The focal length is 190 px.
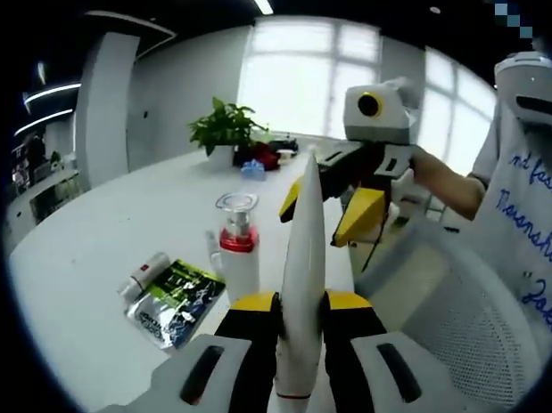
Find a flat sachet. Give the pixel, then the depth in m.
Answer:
[176,301], 0.231 m

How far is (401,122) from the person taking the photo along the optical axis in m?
0.138

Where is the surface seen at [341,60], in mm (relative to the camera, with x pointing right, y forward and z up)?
(713, 1649, 1739)

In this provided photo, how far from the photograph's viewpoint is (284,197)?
64.1cm

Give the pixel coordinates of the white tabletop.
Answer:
[124, 232]

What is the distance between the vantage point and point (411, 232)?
0.228 m

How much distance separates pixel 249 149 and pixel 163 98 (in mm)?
2281

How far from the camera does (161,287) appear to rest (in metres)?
0.249

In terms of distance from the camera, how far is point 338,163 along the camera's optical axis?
0.173m

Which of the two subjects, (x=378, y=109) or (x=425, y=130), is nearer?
(x=378, y=109)

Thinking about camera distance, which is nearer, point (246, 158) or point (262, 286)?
point (262, 286)

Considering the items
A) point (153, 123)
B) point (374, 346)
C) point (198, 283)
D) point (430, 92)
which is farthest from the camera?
point (153, 123)

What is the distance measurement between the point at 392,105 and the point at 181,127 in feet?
8.904

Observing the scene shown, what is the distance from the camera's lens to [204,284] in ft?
0.898

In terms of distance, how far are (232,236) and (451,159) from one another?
2.874 m

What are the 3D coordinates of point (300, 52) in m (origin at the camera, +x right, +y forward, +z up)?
(0.231, 1.699, 1.844)

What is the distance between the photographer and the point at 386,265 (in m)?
0.254

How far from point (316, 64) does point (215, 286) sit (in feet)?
7.815

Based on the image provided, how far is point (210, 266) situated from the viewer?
1.038 feet
